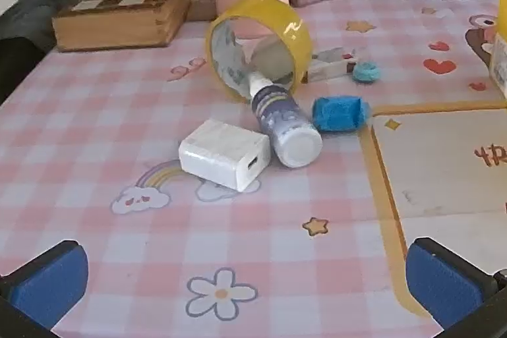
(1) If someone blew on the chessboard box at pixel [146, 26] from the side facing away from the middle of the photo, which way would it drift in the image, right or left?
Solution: Right.
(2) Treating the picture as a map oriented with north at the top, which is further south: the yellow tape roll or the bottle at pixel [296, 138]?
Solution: The bottle.
